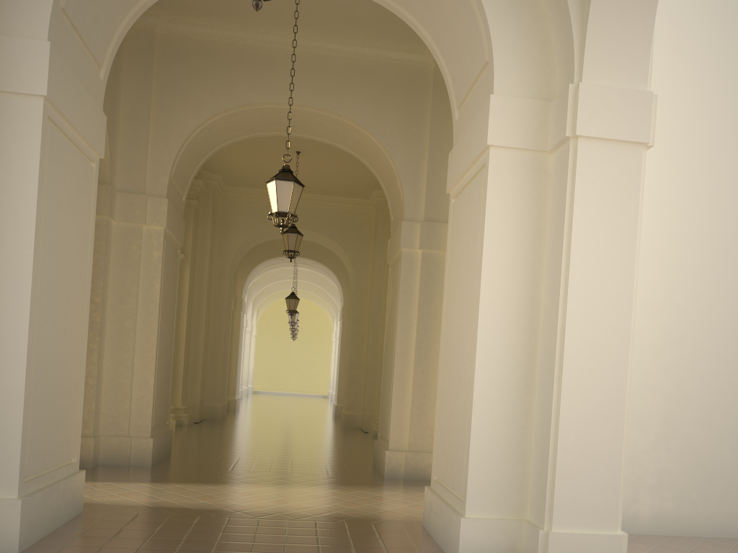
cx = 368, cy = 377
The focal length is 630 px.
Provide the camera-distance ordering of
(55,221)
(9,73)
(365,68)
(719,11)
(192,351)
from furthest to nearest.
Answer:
(192,351) > (365,68) > (719,11) > (55,221) > (9,73)

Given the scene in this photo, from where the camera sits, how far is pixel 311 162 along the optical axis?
49.8ft

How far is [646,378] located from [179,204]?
763 cm

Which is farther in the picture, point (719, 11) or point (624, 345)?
point (719, 11)

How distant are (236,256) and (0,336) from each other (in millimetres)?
13829

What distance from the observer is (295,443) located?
538 inches

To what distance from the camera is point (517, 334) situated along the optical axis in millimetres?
5387

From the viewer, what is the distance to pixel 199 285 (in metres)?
16.8

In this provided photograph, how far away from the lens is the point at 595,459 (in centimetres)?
506

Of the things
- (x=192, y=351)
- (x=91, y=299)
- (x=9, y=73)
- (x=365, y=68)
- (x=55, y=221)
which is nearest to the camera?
(x=9, y=73)

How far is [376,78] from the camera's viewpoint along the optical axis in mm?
9748

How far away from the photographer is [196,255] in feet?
54.6

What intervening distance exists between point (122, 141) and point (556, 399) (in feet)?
24.7

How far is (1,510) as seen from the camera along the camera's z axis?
4884 millimetres

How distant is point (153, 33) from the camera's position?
927cm

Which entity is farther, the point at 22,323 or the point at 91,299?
the point at 91,299

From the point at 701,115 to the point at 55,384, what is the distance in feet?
23.9

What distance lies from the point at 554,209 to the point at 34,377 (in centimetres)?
449

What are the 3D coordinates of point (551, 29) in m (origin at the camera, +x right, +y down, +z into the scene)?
(1.56, -2.96, 5.37)

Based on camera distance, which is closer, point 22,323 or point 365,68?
point 22,323

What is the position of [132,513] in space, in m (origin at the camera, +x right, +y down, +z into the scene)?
(-2.41, 1.39, 6.43)

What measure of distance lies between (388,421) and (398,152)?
13.8ft

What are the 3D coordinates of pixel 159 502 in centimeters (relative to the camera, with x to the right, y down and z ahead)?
(-232, 140, 700)
